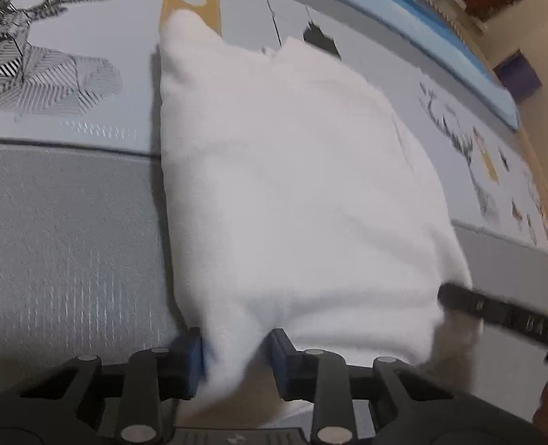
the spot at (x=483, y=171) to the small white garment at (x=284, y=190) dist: 55.2 cm.
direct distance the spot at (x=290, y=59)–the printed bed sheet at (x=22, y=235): 22.2 cm.
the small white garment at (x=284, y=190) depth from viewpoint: 17.1 cm.
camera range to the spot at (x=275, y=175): 17.1 cm.
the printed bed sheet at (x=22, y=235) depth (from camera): 13.5 cm.
